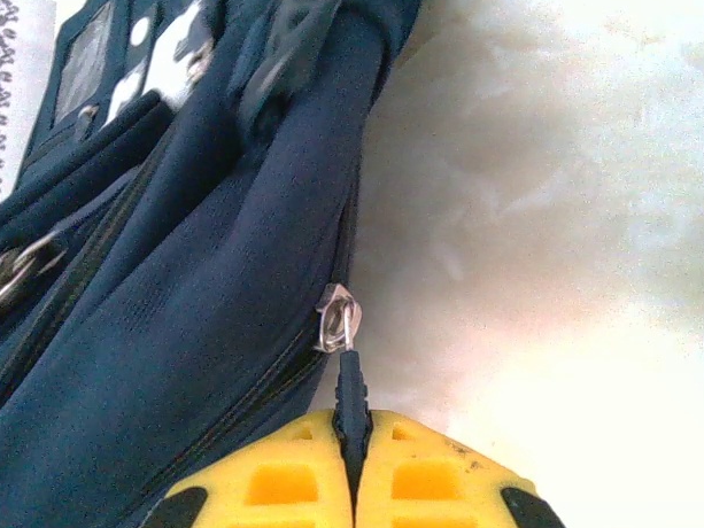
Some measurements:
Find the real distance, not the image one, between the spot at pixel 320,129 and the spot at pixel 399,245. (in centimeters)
About 8.2 cm, straight-line.
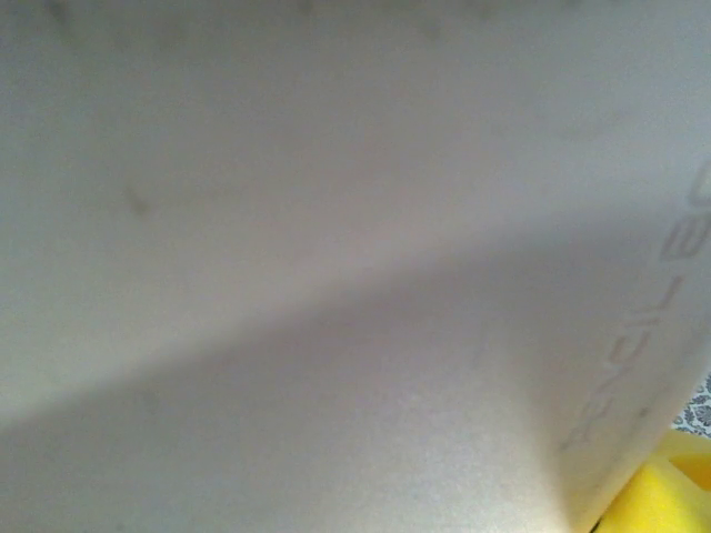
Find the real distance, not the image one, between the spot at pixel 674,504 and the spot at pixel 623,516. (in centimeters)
About 1.2 cm, straight-line.
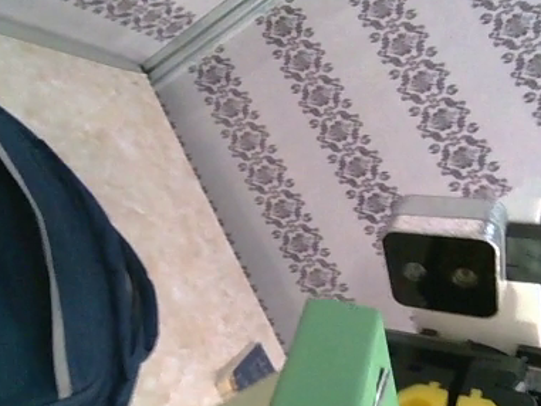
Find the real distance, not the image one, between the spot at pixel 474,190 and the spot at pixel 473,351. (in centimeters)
About 59.2 cm, straight-line.
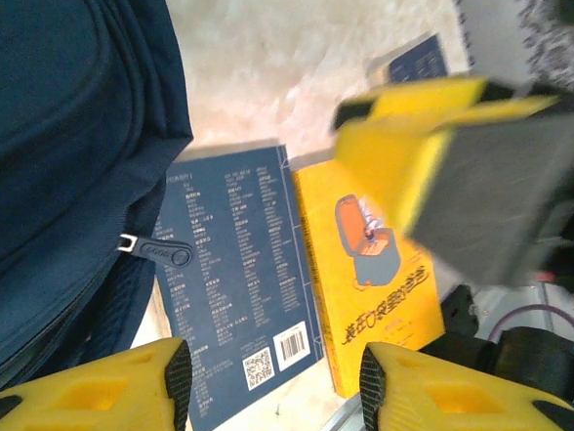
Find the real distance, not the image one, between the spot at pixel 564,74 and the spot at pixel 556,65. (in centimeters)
About 1.5 cm, straight-line.
